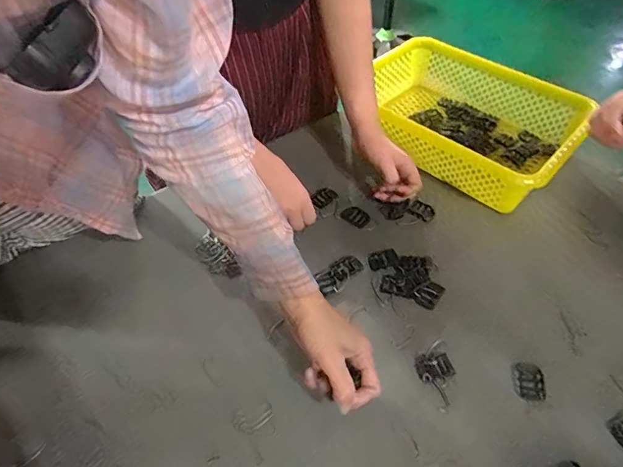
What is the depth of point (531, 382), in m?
0.458
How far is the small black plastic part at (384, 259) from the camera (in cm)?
56.6
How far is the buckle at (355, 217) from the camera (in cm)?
61.7
